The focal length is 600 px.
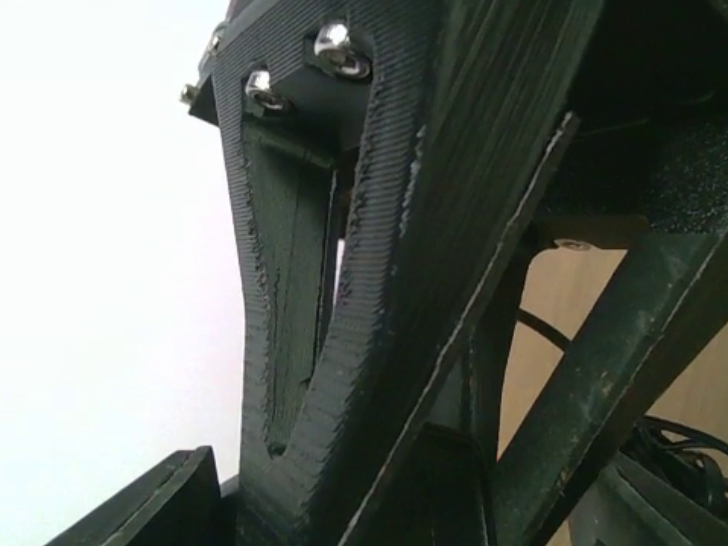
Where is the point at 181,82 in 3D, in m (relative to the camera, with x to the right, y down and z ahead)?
(-0.196, -0.205, 0.648)

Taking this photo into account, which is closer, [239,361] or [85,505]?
[85,505]

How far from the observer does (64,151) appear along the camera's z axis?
1.869ft

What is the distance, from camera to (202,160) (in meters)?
0.633

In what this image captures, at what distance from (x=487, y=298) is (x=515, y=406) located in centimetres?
40.1

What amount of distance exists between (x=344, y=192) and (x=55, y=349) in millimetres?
504

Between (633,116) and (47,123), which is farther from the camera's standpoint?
(47,123)

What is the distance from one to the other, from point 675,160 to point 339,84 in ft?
0.161

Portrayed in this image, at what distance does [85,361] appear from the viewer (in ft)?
1.735

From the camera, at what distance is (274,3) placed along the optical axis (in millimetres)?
80

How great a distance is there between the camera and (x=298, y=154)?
0.303 ft

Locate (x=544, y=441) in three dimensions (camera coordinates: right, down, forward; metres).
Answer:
(0.026, 0.024, 0.084)

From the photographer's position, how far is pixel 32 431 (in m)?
0.496

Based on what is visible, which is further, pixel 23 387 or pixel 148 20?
pixel 148 20

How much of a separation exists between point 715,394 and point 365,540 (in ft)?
0.948

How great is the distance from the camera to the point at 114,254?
0.566 m

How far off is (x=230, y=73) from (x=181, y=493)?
0.203 feet

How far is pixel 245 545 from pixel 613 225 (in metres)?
0.071

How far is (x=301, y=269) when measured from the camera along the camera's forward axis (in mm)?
87

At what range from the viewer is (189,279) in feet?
1.946

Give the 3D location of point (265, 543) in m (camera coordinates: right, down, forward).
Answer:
(-0.012, 0.032, 0.071)

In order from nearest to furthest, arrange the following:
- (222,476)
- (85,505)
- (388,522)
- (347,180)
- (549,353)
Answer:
(388,522)
(347,180)
(549,353)
(85,505)
(222,476)

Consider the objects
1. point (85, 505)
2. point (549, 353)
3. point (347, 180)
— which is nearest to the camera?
point (347, 180)
